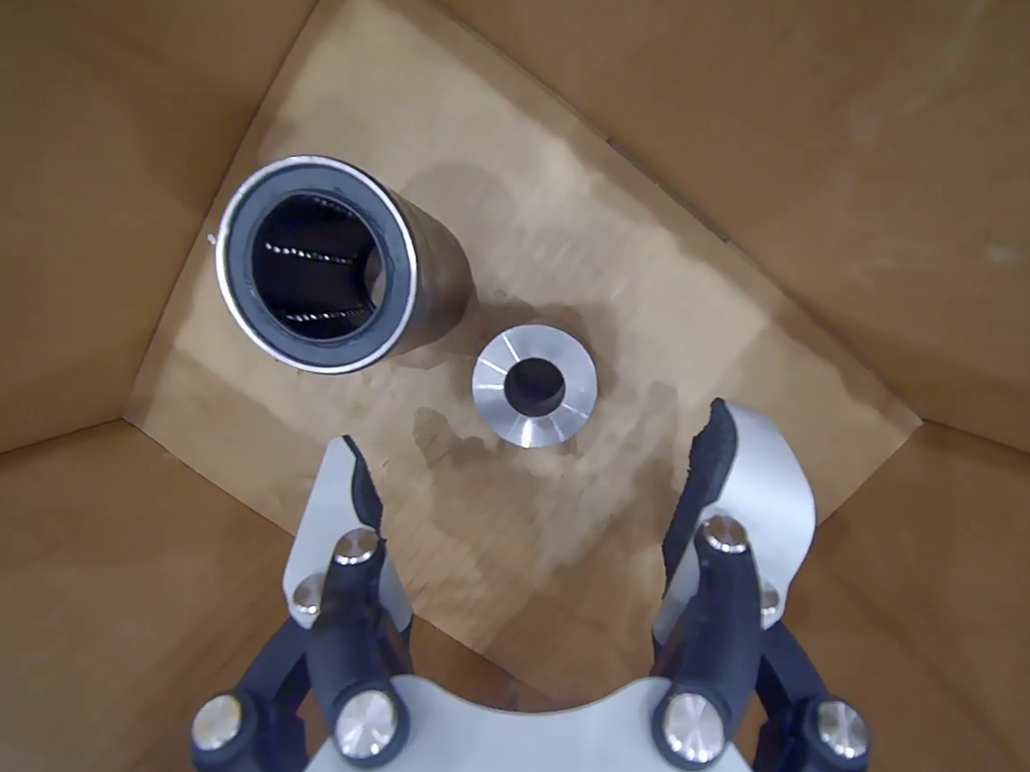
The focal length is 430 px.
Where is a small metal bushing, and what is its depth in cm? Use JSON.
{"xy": [535, 390], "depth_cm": 13.5}
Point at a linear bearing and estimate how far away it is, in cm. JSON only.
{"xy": [318, 264], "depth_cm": 13.2}
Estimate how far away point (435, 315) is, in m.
0.126
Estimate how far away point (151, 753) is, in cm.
10.9
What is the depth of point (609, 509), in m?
0.189
